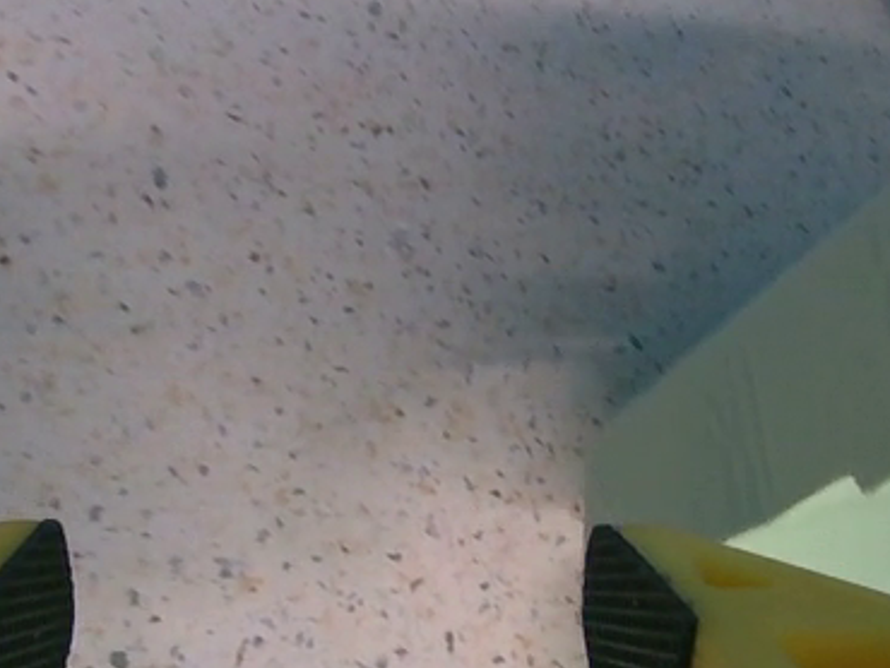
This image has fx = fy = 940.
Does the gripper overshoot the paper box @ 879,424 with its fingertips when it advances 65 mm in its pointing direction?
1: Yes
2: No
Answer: 1: Yes
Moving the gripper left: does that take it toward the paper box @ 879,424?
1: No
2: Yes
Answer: 1: No
